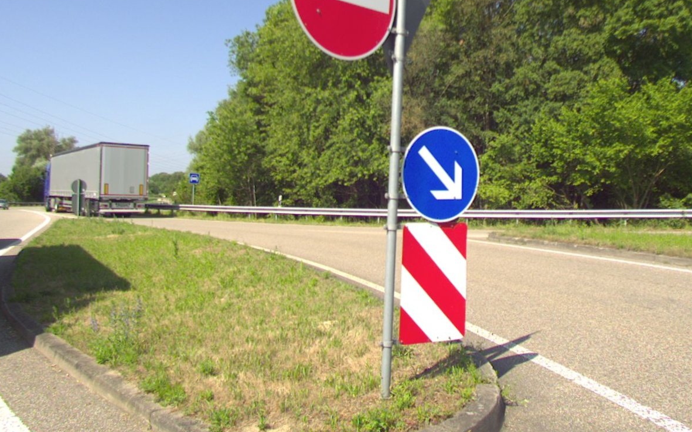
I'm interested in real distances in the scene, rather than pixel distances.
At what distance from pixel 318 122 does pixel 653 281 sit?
2805 cm

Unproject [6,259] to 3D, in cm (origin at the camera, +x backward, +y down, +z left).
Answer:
(-1324, 91, 742)

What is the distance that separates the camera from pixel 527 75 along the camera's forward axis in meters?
31.4

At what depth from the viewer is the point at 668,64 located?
1243 inches

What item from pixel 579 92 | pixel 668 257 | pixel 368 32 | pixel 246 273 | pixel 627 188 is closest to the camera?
pixel 368 32

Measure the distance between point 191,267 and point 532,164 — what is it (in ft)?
88.6

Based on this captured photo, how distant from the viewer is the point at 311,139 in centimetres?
3343

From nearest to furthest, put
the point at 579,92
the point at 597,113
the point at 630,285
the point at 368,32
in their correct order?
the point at 368,32, the point at 630,285, the point at 597,113, the point at 579,92

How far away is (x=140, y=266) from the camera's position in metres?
10.5

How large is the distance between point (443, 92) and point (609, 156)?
515 inches

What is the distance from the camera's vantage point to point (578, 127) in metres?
28.0

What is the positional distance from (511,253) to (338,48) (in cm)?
1064

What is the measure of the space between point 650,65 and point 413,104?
13.6 metres

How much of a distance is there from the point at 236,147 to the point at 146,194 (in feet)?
28.1

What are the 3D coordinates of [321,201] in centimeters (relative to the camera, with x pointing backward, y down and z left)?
(-3488, -84, 140)

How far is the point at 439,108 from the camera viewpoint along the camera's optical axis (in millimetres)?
35703

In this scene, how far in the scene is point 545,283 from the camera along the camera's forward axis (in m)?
8.54

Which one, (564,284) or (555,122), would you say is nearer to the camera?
(564,284)

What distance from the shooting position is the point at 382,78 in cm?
3806

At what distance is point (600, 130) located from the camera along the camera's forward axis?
26505 millimetres

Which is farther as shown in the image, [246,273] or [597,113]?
[597,113]

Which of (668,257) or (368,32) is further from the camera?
(668,257)

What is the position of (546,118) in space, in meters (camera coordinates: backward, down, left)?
(-31.27, -5.19, -11.00)
